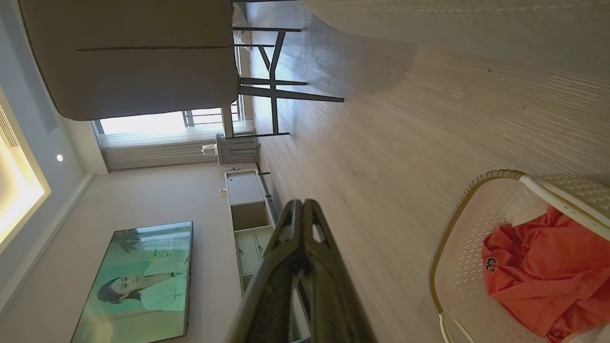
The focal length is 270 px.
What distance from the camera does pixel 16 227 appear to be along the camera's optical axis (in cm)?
234.1

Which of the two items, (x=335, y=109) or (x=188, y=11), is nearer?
(x=188, y=11)

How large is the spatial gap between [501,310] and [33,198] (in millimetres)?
3753

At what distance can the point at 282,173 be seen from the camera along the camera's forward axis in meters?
2.479

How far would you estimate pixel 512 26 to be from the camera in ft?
0.528

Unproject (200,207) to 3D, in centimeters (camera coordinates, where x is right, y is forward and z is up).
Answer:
(-117.5, 306.1, -40.5)

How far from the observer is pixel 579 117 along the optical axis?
36.3 centimetres

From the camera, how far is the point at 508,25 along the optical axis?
0.162m

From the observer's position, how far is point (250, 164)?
3.785 meters

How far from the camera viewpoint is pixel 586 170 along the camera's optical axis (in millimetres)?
365

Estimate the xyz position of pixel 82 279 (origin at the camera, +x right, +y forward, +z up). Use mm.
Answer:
(-1895, 2260, -926)

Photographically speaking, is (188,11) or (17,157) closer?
(188,11)

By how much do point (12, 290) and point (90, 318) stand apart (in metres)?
0.859

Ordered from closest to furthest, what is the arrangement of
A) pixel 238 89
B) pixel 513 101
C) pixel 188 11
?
pixel 513 101, pixel 188 11, pixel 238 89

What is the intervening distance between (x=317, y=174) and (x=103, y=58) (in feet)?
3.516

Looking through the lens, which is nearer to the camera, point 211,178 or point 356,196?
point 356,196

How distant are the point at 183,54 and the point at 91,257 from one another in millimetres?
2582

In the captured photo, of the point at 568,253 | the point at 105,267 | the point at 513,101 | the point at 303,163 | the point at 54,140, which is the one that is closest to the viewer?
the point at 568,253

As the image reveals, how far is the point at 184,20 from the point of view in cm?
77.1

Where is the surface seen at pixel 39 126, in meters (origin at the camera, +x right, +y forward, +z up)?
(-2.828, 2.743, 0.480)

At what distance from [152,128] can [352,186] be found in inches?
136.55

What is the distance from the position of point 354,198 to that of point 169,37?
0.855 meters

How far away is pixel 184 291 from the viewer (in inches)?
84.18
